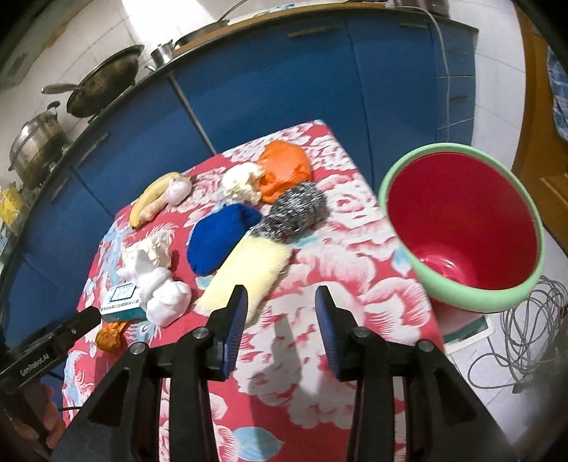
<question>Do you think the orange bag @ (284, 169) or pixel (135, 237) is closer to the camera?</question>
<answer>Pretty sure it's the orange bag @ (284, 169).</answer>
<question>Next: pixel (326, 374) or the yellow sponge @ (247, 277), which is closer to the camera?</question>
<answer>pixel (326, 374)</answer>
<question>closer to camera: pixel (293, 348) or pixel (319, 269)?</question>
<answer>Pixel (293, 348) is nearer the lens.</answer>
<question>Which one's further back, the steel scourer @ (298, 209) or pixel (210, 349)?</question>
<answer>The steel scourer @ (298, 209), it's more distant.</answer>
